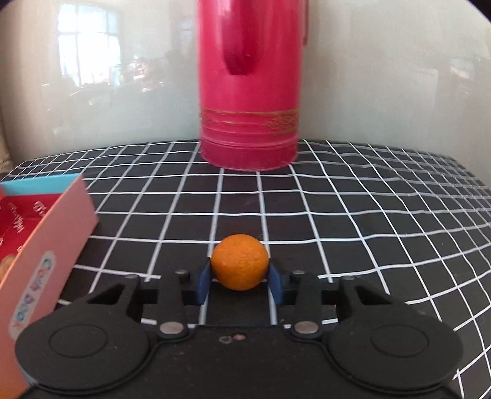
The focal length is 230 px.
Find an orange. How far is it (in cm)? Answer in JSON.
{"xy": [239, 259], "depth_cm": 11.7}
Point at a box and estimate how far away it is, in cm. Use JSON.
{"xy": [62, 223], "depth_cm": 14.3}
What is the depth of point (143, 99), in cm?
36.1
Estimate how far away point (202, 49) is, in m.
0.229
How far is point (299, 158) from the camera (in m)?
0.320
